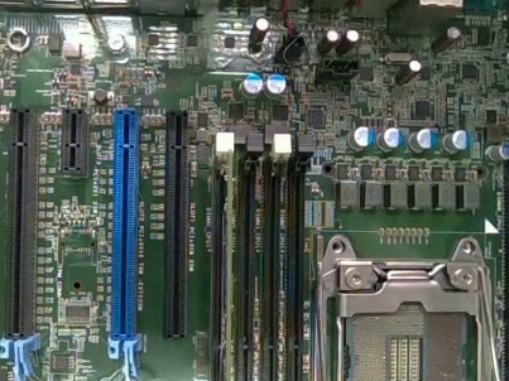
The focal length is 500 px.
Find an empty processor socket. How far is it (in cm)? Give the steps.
Pixel: (407, 348)
Opposite edges: (313, 358), (489, 358)
Size in pixels = 489 - 313 = 176 px
Real size ≈ 7.4 cm
Depth = focal length × real size / size in pixels = 500 × 7.4 / 176 = 21.0 cm
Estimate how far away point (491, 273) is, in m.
0.210
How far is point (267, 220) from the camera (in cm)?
20.4
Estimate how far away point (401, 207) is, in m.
0.206
